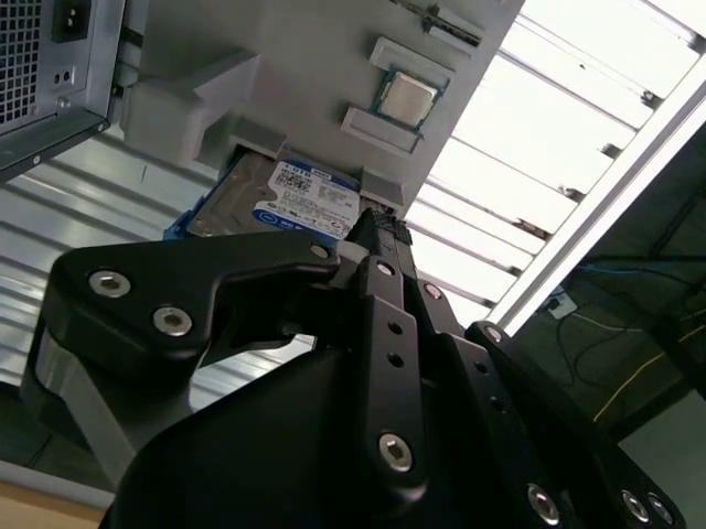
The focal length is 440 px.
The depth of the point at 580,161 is 0.33 m.
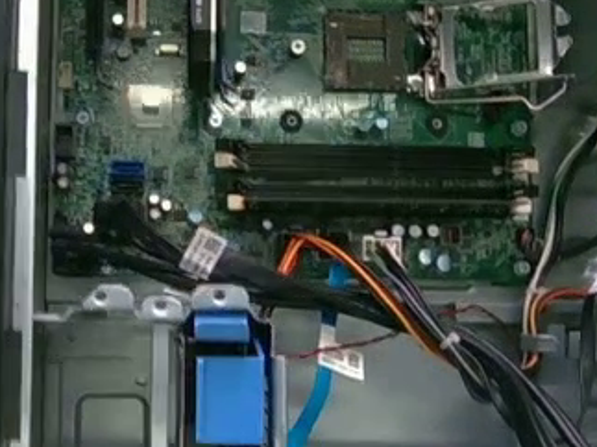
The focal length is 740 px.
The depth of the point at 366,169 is 0.37 m.
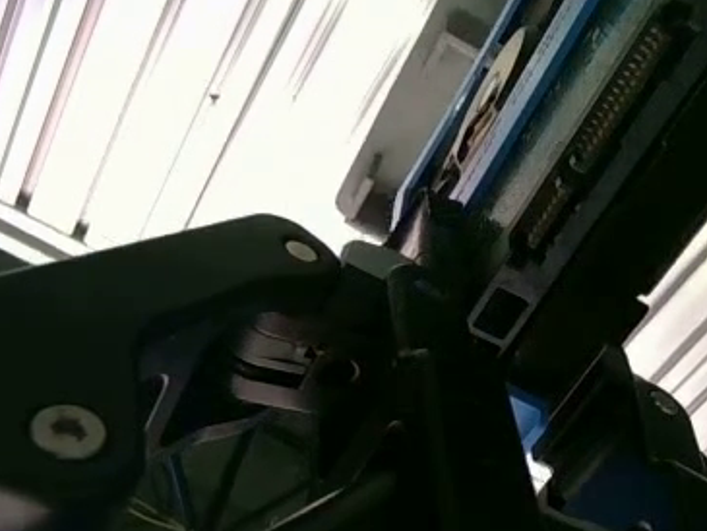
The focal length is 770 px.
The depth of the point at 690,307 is 0.51 m.
